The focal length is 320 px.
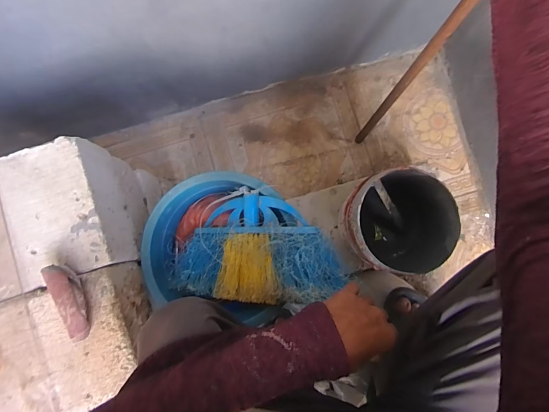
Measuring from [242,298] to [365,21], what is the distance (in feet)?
1.995

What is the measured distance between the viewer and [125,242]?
1.658 feet

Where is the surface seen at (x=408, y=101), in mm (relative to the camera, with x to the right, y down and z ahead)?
(361, -282, 869)

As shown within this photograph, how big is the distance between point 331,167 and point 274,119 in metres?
0.200

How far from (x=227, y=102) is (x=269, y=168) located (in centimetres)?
21.4

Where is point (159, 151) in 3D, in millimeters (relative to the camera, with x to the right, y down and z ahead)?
(-315, -149, 880)

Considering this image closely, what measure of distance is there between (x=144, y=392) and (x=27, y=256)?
0.948 ft

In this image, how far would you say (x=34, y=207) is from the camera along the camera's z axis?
0.463 m

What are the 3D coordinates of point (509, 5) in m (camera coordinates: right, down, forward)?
(0.224, -0.191, 0.307)

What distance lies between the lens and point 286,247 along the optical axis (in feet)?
1.514

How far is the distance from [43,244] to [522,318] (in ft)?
1.843

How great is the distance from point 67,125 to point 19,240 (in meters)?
0.455

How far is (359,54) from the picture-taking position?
804mm

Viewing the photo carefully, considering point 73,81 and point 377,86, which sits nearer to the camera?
point 73,81

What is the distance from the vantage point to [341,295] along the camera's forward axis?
1.159ft

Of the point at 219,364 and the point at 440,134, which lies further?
the point at 440,134

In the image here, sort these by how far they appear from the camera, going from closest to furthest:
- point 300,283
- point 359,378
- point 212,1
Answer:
point 300,283, point 212,1, point 359,378

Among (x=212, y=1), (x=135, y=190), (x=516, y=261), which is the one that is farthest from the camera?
(x=135, y=190)

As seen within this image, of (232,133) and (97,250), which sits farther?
(232,133)

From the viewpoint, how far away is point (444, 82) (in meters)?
0.847

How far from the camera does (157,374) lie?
0.322 m

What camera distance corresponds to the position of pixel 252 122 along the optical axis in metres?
0.875

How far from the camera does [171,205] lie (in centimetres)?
53.6
